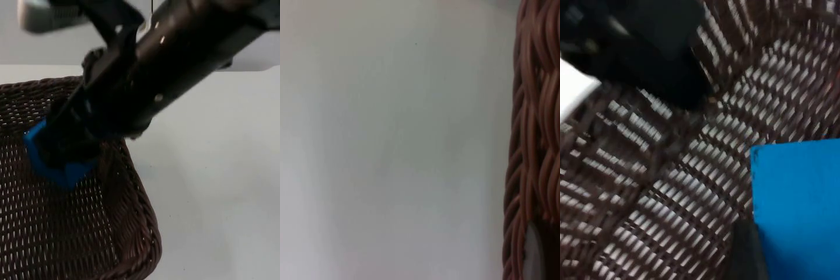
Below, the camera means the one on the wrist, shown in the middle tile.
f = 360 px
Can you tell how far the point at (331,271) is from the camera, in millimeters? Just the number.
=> 229
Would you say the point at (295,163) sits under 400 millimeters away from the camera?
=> Yes
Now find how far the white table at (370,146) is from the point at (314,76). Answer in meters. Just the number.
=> 0.053
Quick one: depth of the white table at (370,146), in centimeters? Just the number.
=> 22.6
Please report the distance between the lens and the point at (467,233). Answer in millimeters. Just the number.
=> 266
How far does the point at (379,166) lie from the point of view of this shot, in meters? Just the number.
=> 0.231
